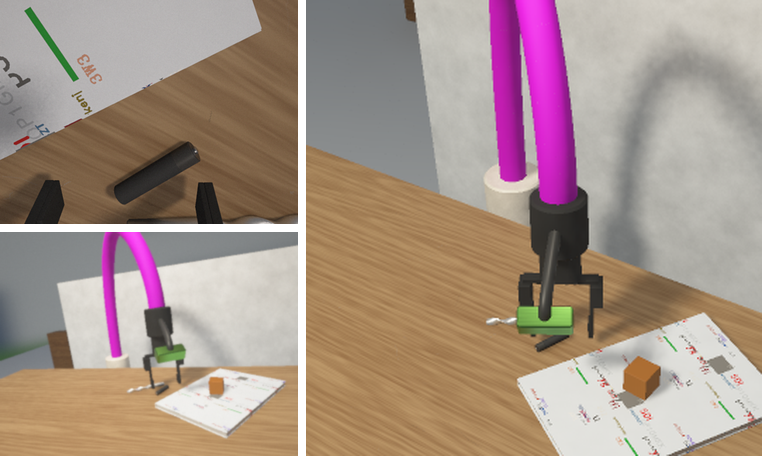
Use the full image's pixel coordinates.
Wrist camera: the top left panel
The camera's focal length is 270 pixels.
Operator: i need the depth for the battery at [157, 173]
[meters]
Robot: Somewhere near 0.123 meters.
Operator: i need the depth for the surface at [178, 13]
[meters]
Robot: Somewhere near 0.091 meters.
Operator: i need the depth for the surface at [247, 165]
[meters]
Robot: Somewhere near 0.133 meters.
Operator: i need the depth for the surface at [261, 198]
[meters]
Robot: Somewhere near 0.142 meters.
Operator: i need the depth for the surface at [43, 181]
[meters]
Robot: Somewhere near 0.138 meters.
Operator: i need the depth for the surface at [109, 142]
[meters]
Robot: Somewhere near 0.127 meters.
